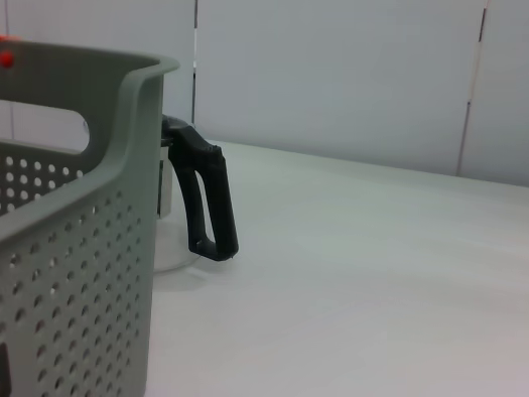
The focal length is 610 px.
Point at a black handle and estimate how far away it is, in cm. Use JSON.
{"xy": [191, 154], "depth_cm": 47.1}
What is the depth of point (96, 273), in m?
0.26
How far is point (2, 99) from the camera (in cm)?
37.2
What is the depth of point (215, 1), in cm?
87.7
